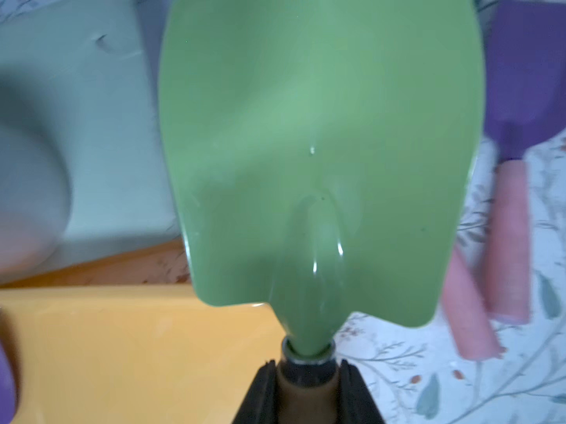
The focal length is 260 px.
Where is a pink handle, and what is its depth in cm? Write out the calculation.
Pixel: (509, 250)
Endpoints: (507, 161), (507, 323)
Apparent size = 323 - 161 = 162 px
Real size ≈ 10.3 cm
Depth = focal length · real size / apparent size = 260 · 10.3 / 162 = 16.5 cm
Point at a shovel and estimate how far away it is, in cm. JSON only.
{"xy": [545, 38], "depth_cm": 17.8}
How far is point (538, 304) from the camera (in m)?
0.193
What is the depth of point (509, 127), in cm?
19.1
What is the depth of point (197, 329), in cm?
21.4
